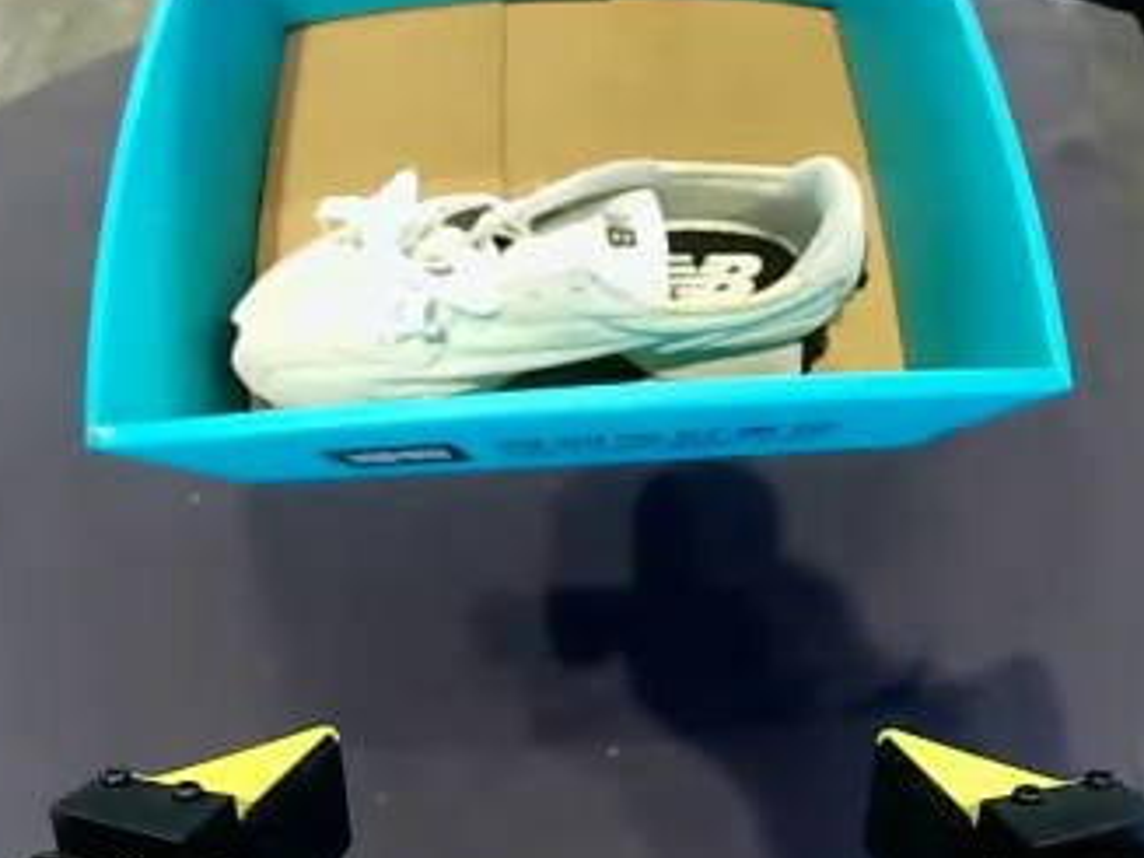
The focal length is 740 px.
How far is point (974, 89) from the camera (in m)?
0.26
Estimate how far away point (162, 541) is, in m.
0.36
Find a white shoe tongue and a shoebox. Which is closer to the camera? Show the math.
White shoe tongue: at (613, 243), depth ≈ 27.8 cm
Shoebox: at (505, 15), depth ≈ 38.5 cm
Compare the depths: 27.8 < 38.5
Answer: white shoe tongue
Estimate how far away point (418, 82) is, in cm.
38.0
